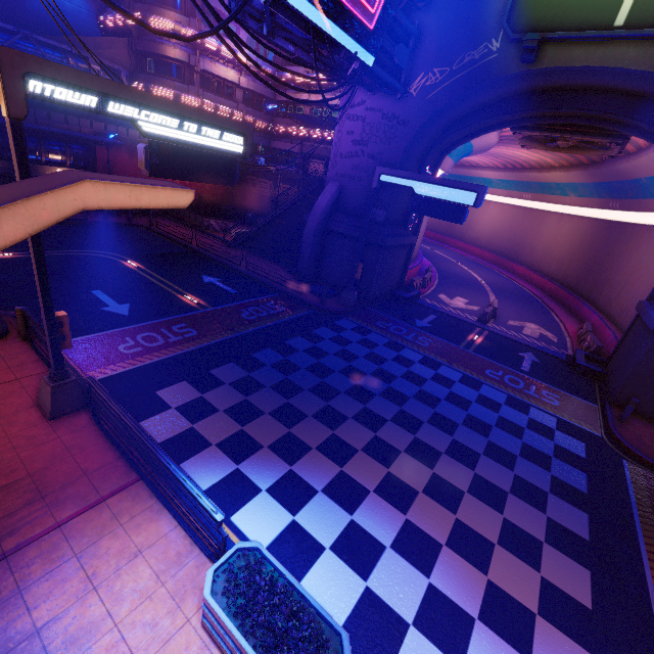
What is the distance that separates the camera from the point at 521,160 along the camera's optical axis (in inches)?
1388

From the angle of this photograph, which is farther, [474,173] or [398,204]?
[474,173]

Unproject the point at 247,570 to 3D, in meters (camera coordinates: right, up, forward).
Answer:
(-1.22, -3.76, 5.05)

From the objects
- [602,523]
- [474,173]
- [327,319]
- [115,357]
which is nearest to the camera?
[602,523]

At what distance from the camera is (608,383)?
15375 millimetres

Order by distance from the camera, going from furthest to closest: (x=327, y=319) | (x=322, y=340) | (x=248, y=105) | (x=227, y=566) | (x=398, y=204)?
(x=248, y=105), (x=398, y=204), (x=327, y=319), (x=322, y=340), (x=227, y=566)

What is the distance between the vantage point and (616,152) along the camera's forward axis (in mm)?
18766

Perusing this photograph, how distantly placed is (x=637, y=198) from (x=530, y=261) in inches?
578

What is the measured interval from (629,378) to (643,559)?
27.6 ft

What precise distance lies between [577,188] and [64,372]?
40.6 m

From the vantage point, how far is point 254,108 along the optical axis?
117ft

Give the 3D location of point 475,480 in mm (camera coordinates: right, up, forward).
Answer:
(4032, -4170, 8867)

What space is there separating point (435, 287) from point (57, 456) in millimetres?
25721

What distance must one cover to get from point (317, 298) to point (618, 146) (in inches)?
709

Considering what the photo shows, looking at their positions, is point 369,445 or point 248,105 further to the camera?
point 248,105

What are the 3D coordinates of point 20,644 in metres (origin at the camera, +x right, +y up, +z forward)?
(-4.12, -4.28, 4.41)

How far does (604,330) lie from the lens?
21.4 m

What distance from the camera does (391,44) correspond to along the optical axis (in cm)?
1426

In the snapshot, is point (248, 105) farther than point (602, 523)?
Yes

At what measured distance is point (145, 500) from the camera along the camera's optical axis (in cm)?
647

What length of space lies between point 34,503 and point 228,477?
347cm

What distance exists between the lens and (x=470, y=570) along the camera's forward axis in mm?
6656

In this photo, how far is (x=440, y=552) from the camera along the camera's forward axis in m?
6.88
